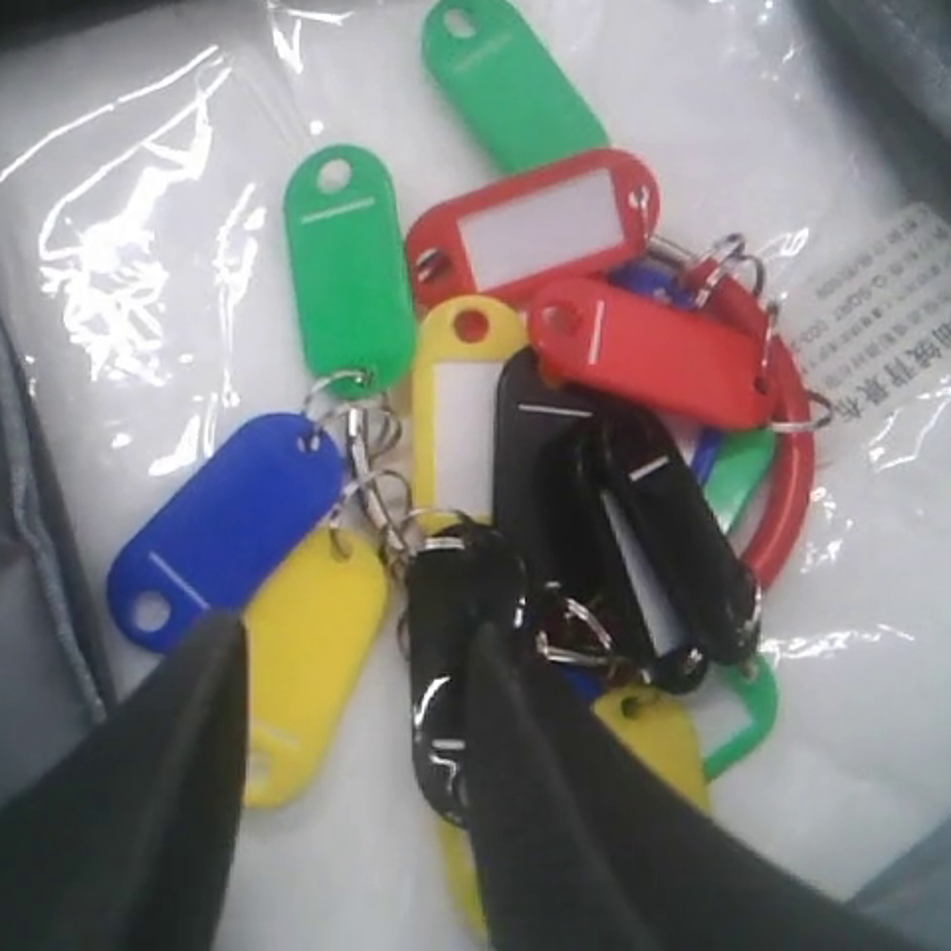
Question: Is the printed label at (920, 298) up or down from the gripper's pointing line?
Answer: up

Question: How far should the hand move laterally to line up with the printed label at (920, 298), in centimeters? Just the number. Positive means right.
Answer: +10.3

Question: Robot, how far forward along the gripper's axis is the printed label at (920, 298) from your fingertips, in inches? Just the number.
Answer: 2.9

